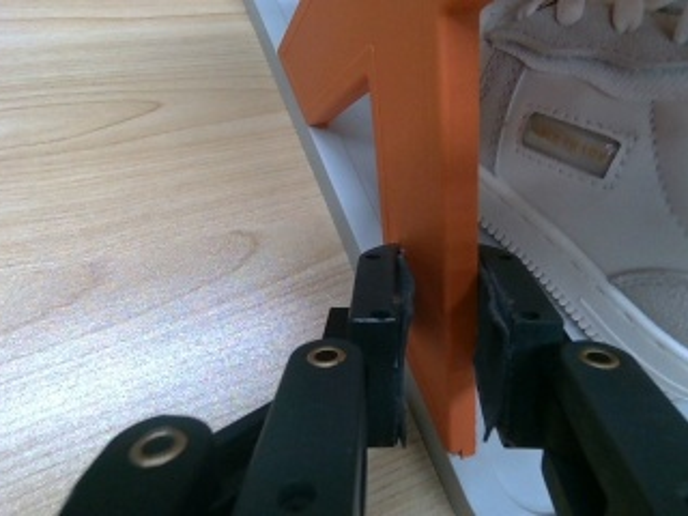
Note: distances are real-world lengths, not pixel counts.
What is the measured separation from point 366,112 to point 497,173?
54mm

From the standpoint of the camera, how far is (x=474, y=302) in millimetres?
78

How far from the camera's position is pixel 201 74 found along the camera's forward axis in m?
0.177

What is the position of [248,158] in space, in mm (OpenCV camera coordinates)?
(-31, -33, 159)

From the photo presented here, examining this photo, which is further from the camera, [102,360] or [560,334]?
[102,360]

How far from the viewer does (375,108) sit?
85 millimetres

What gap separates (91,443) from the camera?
11.2cm

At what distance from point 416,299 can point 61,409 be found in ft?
0.289

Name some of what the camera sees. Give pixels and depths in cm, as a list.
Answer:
- orange post [428, 162]: 7.0 cm

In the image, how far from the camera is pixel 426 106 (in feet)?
0.218

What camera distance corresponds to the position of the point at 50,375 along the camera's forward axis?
118 millimetres

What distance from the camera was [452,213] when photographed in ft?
0.228

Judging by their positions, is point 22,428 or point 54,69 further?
point 54,69

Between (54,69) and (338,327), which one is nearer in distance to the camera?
(338,327)

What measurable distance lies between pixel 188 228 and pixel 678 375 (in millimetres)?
134

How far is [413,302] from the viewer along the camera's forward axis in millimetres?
90

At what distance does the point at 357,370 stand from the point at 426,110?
0.038 meters

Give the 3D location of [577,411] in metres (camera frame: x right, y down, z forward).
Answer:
(0.030, 0.020, 0.058)
